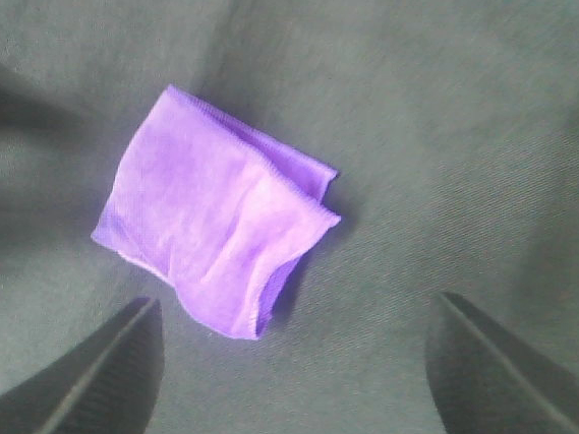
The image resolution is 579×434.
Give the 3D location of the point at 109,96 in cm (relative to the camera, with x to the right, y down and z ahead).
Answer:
(-14.9, -10.0, 42.0)

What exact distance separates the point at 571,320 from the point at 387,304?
0.399 ft

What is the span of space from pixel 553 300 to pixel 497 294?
0.118 ft

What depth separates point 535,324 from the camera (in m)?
0.35

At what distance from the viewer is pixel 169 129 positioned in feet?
1.24

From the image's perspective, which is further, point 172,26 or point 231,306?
point 172,26

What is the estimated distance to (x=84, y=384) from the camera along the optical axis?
0.08 metres

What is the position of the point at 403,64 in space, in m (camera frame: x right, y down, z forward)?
(0.087, -0.117, 0.387)

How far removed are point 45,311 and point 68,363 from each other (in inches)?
13.96

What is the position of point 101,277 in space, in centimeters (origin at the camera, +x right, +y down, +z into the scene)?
(-14.6, 4.7, 40.1)

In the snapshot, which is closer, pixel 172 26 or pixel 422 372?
pixel 422 372

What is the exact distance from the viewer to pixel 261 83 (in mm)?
402

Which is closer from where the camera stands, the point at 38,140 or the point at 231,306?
the point at 231,306

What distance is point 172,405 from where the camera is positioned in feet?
1.24

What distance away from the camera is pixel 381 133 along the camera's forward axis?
1.257 ft

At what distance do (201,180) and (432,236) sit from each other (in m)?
0.17

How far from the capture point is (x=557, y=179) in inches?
14.22

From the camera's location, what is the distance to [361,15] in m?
0.40

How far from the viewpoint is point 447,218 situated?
1.209ft

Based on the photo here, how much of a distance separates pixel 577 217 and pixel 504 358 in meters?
0.32

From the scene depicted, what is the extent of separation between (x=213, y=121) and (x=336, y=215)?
12.1cm
